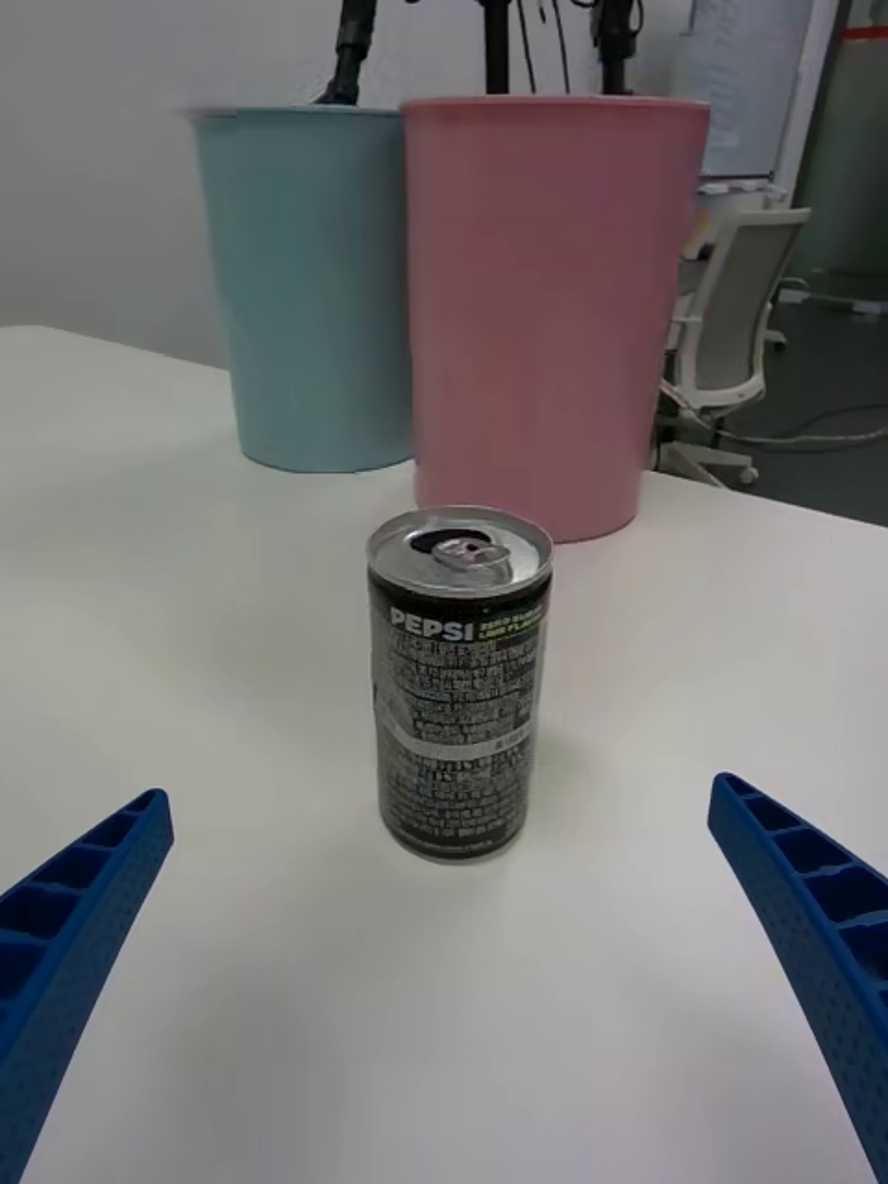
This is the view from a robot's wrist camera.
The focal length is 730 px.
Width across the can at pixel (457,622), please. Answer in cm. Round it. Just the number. 5
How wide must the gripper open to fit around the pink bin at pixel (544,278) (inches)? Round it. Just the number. 6
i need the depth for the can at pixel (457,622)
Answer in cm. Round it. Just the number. 19
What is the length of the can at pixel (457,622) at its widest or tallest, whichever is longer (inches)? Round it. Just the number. 4
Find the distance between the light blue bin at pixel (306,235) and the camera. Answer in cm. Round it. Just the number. 44
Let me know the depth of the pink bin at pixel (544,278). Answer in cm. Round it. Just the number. 35
